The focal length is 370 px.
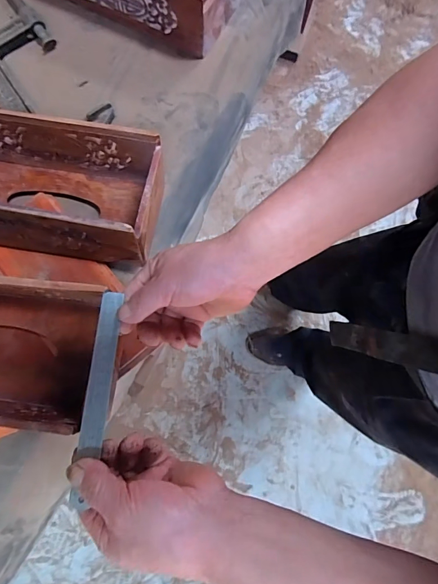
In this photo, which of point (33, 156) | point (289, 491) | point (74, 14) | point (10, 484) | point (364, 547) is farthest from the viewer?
point (289, 491)

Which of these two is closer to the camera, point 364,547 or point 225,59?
point 364,547

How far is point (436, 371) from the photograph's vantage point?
34.0 cm

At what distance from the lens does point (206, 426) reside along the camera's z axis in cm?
119.2

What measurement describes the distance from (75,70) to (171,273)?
39.8 cm

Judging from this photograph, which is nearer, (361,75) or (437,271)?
(437,271)

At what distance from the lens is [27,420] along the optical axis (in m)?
0.306

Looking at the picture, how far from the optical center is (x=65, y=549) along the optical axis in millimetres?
1127

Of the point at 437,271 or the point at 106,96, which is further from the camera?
the point at 106,96

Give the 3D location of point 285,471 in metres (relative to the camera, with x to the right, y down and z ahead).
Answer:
(0.194, 0.538, 1.177)

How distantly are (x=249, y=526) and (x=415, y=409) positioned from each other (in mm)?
270

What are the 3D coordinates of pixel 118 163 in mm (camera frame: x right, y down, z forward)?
(-126, -161, 437)

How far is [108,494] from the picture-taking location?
0.268m

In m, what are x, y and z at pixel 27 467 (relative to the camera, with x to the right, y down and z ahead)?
(-0.215, 0.193, 0.411)

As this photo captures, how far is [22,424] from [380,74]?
1705mm

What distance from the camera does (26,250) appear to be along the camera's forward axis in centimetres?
43.2

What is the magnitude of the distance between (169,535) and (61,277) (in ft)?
0.972

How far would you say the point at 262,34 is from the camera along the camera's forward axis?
0.541 metres

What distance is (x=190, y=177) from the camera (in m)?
0.491

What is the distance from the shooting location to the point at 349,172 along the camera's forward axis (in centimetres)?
28.5

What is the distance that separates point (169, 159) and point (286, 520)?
0.405 m

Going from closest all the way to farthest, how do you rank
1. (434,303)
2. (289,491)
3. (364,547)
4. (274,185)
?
(364,547) < (434,303) < (289,491) < (274,185)

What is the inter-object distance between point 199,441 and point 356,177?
1067 millimetres
